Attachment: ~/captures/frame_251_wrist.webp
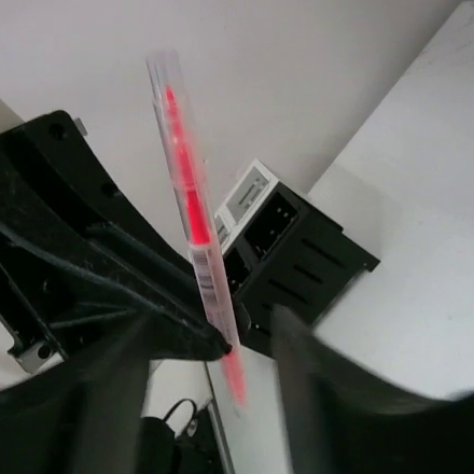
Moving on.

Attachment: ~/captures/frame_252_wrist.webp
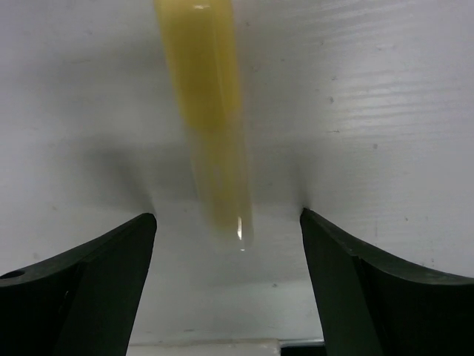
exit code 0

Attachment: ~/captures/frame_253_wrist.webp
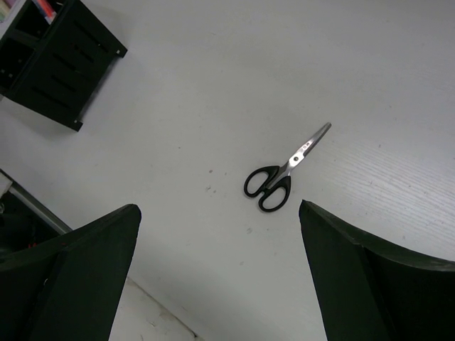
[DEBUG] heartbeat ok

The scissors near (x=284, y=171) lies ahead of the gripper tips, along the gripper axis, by 17.7cm.
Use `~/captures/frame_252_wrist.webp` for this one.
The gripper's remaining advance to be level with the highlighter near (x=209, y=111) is 1.4cm.
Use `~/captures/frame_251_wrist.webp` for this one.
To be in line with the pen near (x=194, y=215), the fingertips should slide 0.5cm left.
